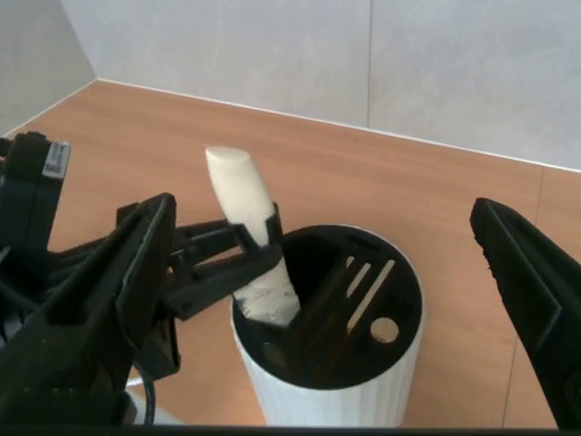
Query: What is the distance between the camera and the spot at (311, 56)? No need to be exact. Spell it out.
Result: twenty-seven inches
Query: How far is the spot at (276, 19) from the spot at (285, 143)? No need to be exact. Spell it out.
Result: nine inches
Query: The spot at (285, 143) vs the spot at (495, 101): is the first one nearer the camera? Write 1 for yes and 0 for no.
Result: 0
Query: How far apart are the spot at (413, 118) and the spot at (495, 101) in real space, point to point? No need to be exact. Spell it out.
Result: five inches
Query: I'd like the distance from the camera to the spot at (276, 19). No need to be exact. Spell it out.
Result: twenty-seven inches
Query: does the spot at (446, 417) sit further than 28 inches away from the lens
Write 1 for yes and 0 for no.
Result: 0
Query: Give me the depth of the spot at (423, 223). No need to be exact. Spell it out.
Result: twenty-four inches
